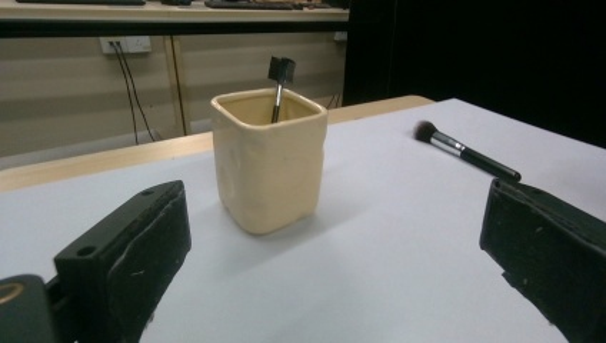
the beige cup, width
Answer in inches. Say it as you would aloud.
Four inches.
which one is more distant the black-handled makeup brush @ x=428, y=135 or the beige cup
The black-handled makeup brush.
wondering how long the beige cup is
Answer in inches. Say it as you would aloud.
Five inches.
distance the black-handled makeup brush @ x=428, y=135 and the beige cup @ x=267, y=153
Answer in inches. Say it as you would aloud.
Thirteen inches.
